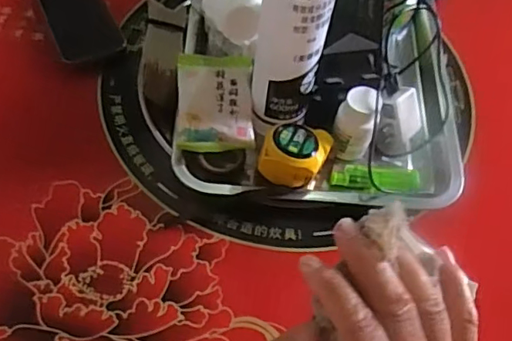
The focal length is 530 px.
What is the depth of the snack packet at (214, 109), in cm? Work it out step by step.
Opposite edges: (212, 56), (212, 152)
True size ≈ 9.5 cm
Size in the image = 152 − 56 = 96 px
Depth = focal length × true size ÷ size in the image = 530 × 9.5 ÷ 96 = 52.4 cm
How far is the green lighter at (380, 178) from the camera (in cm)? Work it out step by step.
Opposite edges: (330, 173), (420, 181)
True size ≈ 9.0 cm
Size in the image = √((420 − 330)² + (181 − 173)²) = 90 px
Depth = focal length × true size ÷ size in the image = 530 × 9.0 ÷ 90 = 53.0 cm
